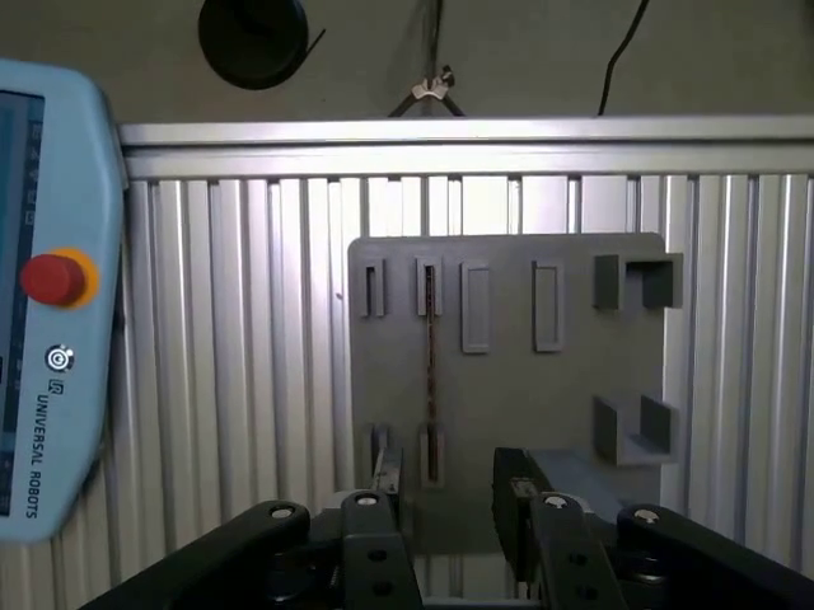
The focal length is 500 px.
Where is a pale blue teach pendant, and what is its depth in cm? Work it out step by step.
Pixel: (50, 318)
Opposite edges: (63, 69), (63, 522)
Size in the image = 522 - 69 = 453 px
Real size ~ 27.9 cm
Depth = focal length * real size / size in the image = 500 * 27.9 / 453 = 30.8 cm
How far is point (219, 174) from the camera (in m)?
0.328
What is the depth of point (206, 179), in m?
0.330
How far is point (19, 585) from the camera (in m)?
0.349
